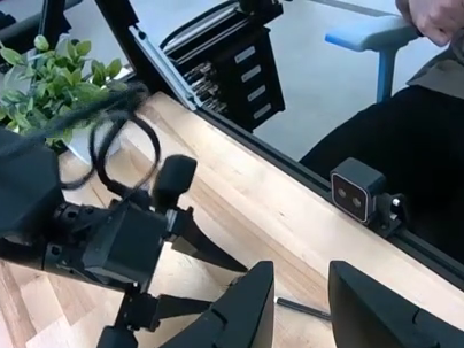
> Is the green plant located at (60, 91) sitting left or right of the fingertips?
left
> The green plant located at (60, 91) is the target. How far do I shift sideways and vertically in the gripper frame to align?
10.1 inches left, 1.5 inches up
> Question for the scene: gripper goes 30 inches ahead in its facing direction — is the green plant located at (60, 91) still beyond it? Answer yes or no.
no
